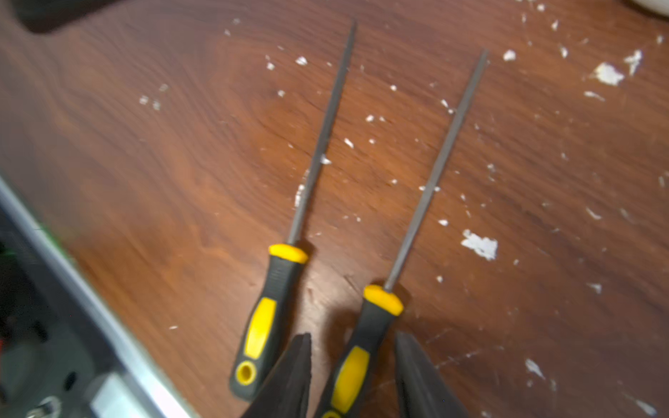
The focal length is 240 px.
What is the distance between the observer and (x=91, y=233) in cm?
15.8

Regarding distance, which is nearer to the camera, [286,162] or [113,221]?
[286,162]

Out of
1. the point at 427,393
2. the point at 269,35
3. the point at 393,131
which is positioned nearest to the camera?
the point at 427,393

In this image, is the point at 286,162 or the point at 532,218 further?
the point at 286,162

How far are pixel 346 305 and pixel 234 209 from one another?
0.257 feet

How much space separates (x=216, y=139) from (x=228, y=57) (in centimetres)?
5.2

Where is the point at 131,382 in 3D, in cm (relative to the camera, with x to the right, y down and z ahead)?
(-11.2, 8.9, 13.6)

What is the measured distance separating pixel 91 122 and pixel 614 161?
0.300 m

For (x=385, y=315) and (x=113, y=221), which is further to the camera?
(x=113, y=221)

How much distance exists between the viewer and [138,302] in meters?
0.142

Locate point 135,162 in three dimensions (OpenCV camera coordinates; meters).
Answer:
(-0.128, -0.028, 0.159)

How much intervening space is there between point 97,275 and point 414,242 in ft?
0.622

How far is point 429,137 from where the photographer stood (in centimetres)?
11.7

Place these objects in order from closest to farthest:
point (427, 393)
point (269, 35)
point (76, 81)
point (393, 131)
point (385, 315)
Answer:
point (427, 393) → point (385, 315) → point (393, 131) → point (269, 35) → point (76, 81)

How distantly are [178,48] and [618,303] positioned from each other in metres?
0.266

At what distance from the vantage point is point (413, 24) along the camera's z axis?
12.8cm

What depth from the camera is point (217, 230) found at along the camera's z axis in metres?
0.137

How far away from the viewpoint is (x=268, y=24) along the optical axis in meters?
0.152

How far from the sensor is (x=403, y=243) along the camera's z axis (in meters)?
0.111

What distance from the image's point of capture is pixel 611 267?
9.2 centimetres

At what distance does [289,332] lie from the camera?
0.117 metres

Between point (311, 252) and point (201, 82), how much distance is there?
0.126 metres

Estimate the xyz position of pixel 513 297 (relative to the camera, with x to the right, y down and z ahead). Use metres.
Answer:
(0.074, 0.034, 0.098)
